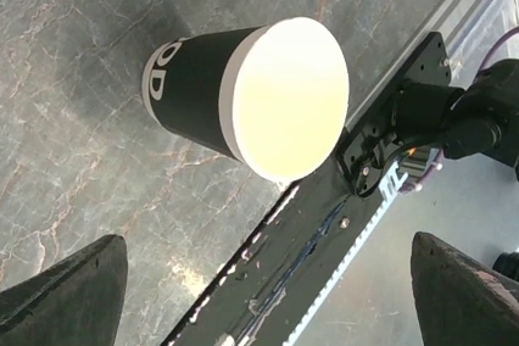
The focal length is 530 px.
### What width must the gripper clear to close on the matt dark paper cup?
Roughly 0.078 metres.

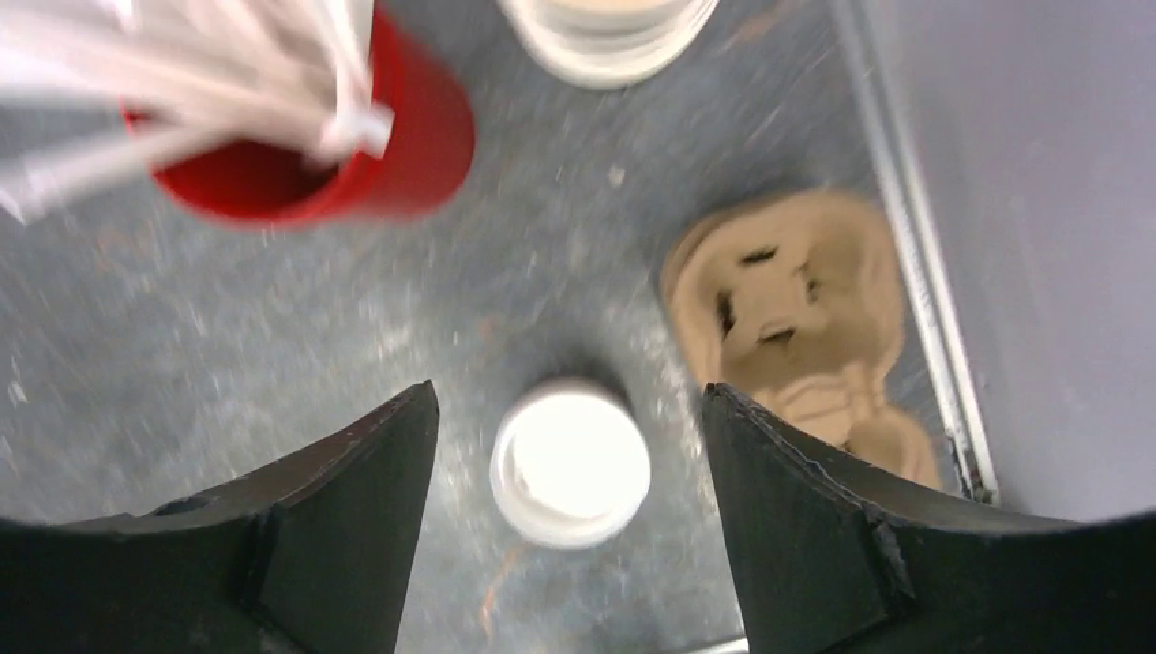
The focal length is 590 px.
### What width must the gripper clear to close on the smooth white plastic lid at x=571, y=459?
Roughly 0.095 metres.

